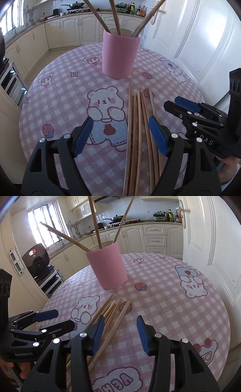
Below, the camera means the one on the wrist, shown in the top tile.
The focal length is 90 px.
The pink cylindrical holder located at (121, 55) is at a depth of 172 millimeters.
Measured from the camera, pixel (127, 96) is 200 millimeters away.
In this photo, of pixel (77, 53) and pixel (135, 120), the more distant one is pixel (77, 53).
From the lens, pixel (82, 36) is about 1400 millimeters away.
Measured in 3D, the distance from the pink cylindrical holder located at (121, 55) to pixel (77, 53) is 200 millimeters.
From the look of it, pixel (142, 65) is 278 millimeters from the camera.
The z-distance from the camera to pixel (79, 41) is 1475 millimeters.
Pixel (131, 168) is at a depth of 118 millimeters.
